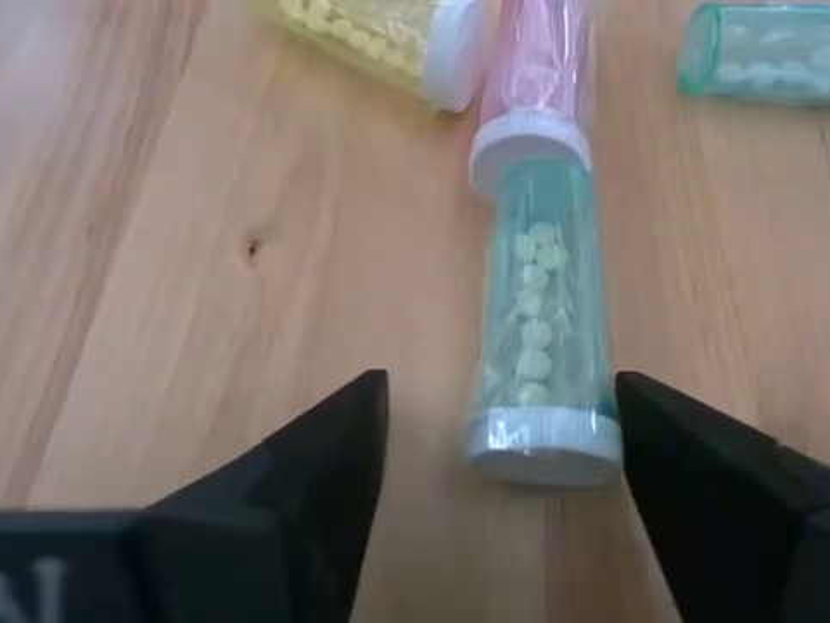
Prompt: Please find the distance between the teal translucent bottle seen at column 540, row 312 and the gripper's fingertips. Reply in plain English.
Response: From the fingertips, the distance to the teal translucent bottle seen at column 540, row 312 comes to 20 millimeters.

